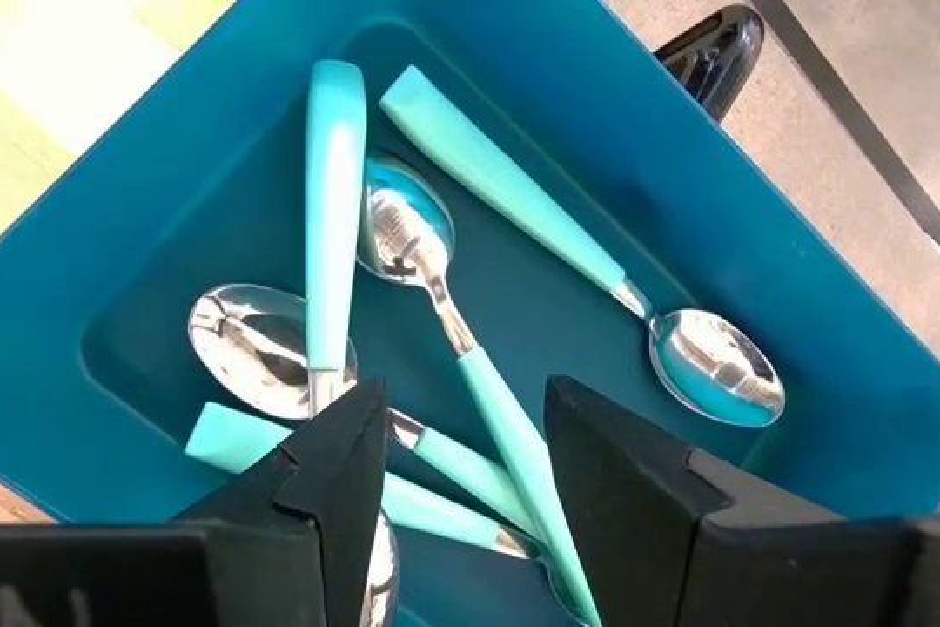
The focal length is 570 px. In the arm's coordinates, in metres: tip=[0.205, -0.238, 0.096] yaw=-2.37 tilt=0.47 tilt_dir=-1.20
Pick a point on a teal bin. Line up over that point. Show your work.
Teal bin: at (28, 305)
Where the gripper would land: (401, 382)
Error right in the image ≈ -0.106 m
Error up in the image ≈ 0.023 m
Image right, in the arm's axes = (cos(yaw), sin(yaw)) = (cos(-2.37), sin(-2.37)) = (-0.717, -0.697)
Image up, in the arm's axes = (-sin(yaw), cos(yaw)) = (0.697, -0.717)
Move = error right × image right + error up × image up = -0.106 × (-0.717, -0.697) + 0.023 × (0.697, -0.717) = (0.092, 0.057) m
Target = tip + move = (0.205, -0.238) + (0.092, 0.057) = (0.297, -0.181) m
Distance to move = √(0.092² + 0.057²) = 0.108 m
Lined up to begin with (within 0.02 m)? 0.108 ≥ 0.02, so no
